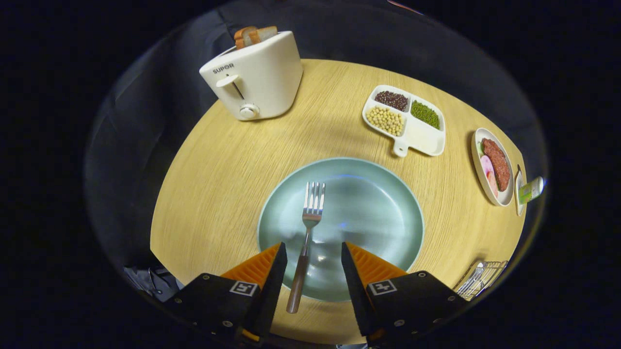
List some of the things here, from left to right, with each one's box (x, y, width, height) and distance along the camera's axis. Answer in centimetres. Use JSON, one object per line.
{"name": "light green plate", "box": [258, 158, 166, 143], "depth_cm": 20.4}
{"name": "fork with brown handle", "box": [286, 182, 39, 132], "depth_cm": 20.8}
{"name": "white divided tray", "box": [362, 85, 84, 72], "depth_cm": 22.8}

